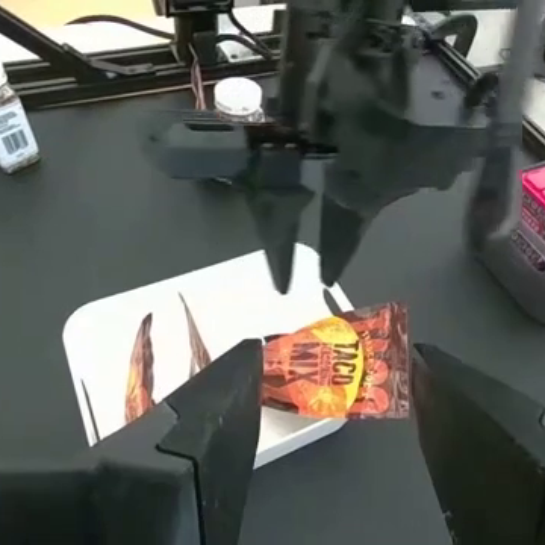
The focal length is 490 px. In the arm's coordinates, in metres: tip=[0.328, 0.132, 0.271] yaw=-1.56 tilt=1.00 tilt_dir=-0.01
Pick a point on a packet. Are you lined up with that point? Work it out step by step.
Packet: pixel (333, 361)
Spot straight below the gripper: below the image
Error right in the image ~ 0.023 m
Error up in the image ~ 0.109 m
Image right, in the arm's axes = (cos(yaw), sin(yaw)) = (cos(-1.56), sin(-1.56)) = (0.011, -1.000)
Image up, in the arm's axes = (-sin(yaw), cos(yaw)) = (1.000, 0.011)
Move = error right * image right + error up * image up = 0.023 * (0.011, -1.000) + 0.109 * (1.000, 0.011) = (0.109, -0.022) m
New position = tip + move = (0.328, 0.132) + (0.109, -0.022) = (0.437, 0.110) m
Length of the move = sqrt(0.109**2 + (-0.022)**2) = 0.111 m
Lined up (within 0.02 m)? 0.111 >= 0.02, so no
